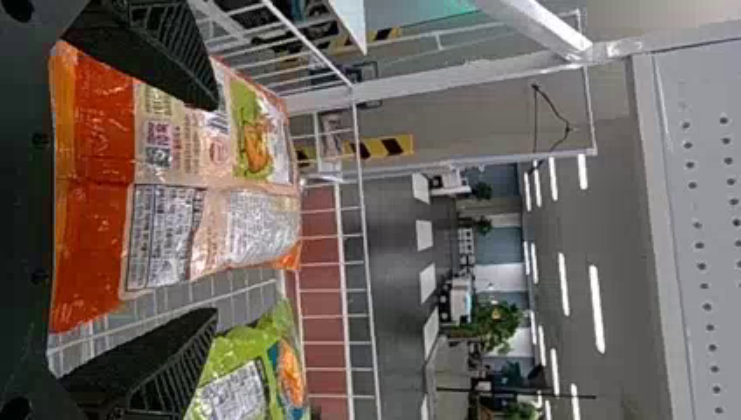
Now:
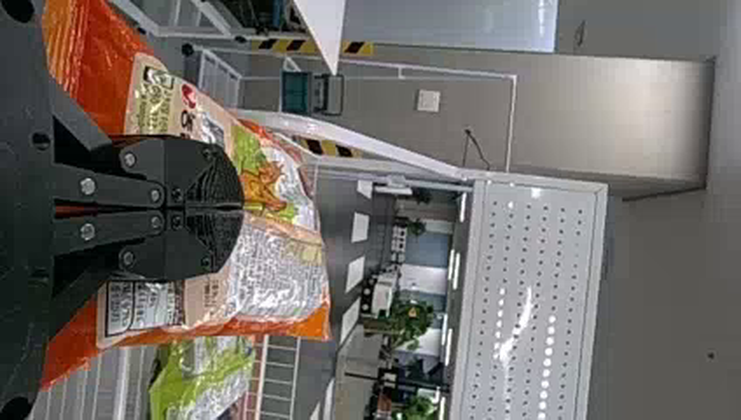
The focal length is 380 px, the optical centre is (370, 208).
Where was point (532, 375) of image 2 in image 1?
out of view
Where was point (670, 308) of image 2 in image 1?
out of view
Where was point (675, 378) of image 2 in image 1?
out of view
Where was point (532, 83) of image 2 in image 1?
[596, 20]
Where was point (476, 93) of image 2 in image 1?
[530, 49]
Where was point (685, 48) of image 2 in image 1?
out of view
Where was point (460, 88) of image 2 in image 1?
[510, 48]
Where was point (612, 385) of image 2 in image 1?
out of view
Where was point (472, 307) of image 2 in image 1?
[679, 278]
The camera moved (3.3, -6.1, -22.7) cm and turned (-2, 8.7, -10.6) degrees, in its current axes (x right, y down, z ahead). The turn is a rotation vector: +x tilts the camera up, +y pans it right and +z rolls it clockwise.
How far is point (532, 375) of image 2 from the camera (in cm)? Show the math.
In image 1: out of view, so can't triangulate
Estimated depth ≈ 56.4 cm
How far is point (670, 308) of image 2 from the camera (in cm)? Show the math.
In image 1: out of view, so can't triangulate
Estimated depth ≈ 217.4 cm
